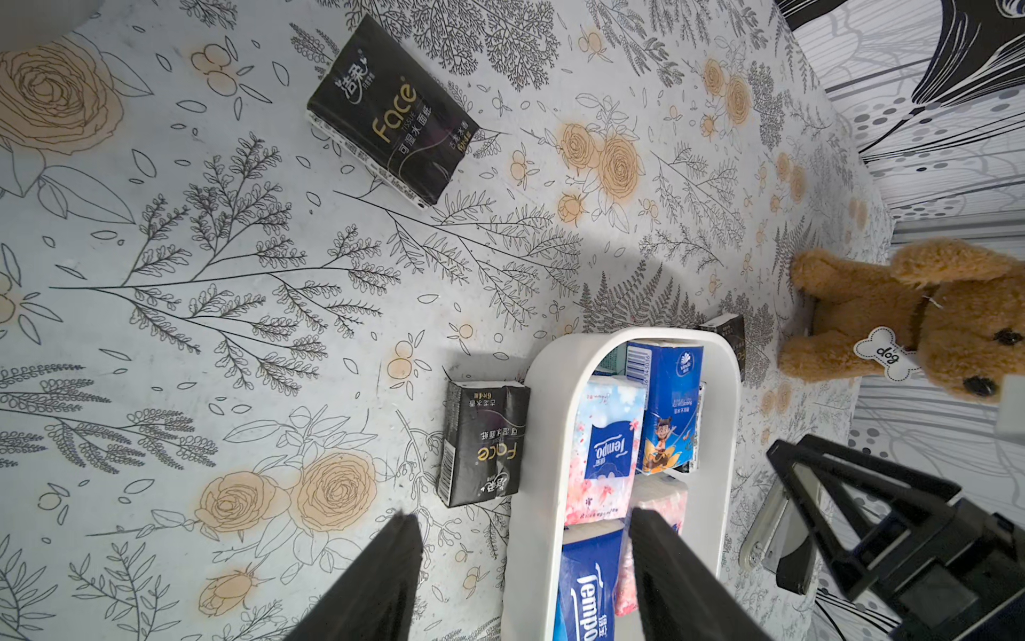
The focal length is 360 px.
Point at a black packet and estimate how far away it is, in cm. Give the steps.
Pixel: (379, 103)
Opposite edges: (359, 158), (429, 75)
Span in pixels = sqrt((429 - 359)**2 + (158 - 75)**2) = 109 px
Physical span ~ 4.9 cm
Depth = focal length * physical span / span in pixels = 360 * 4.9 / 109 = 16.2 cm
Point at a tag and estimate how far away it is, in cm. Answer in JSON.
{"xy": [877, 348], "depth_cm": 37.4}
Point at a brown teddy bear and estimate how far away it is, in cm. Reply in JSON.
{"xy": [941, 323], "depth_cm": 33.1}
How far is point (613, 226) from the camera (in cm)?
27.1
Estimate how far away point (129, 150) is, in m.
0.14
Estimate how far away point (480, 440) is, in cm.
20.0
